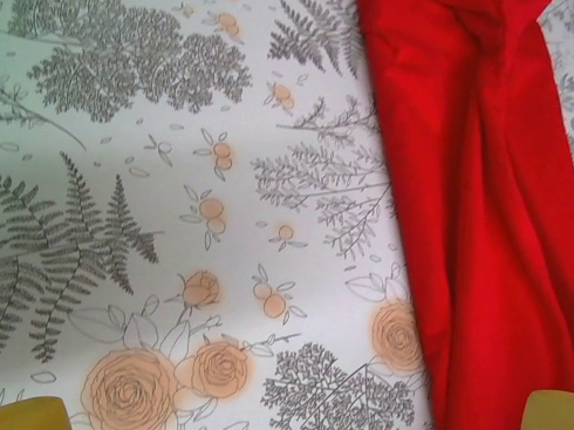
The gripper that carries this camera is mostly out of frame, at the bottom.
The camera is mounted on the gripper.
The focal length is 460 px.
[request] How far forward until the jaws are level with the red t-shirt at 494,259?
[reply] Approximately 0.187 metres
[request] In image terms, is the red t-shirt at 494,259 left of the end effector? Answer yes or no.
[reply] No
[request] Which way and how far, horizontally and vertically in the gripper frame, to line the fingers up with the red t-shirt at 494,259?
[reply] Right by 0.129 metres, then down by 0.060 metres
